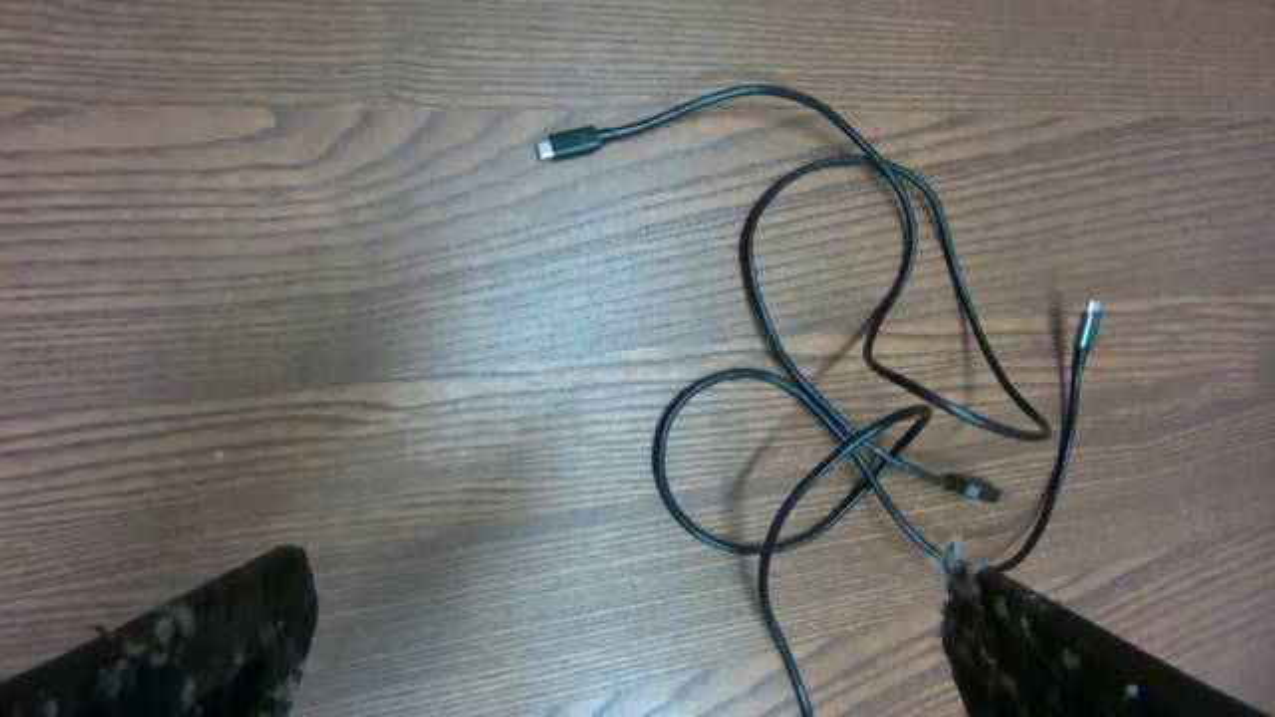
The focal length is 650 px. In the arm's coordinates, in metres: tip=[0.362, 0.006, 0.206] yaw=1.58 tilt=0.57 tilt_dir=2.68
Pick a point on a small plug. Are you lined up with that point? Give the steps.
Small plug: pixel (572, 142)
Where the gripper would land: (508, 451)
Gap right in the image ~ 0.026 m
Gap up in the image ~ 0.147 m
Image right, in the arm's axes = (cos(yaw), sin(yaw)) = (cos(1.58), sin(1.58)) = (-0.009, 1.000)
Image up, in the arm's axes = (-sin(yaw), cos(yaw)) = (-1.000, -0.009)
Move = gap right * image right + gap up * image up = 0.026 * (-0.009, 1.000) + 0.147 * (-1.000, -0.009) = (-0.147, 0.025) m
Goal = tip + move = (0.362, 0.006) + (-0.147, 0.025) = (0.215, 0.031) m
Distance to move = sqrt((-0.147)**2 + 0.025**2) = 0.149 m
Lined up (within 0.02 m)? 0.149 >= 0.02, so no
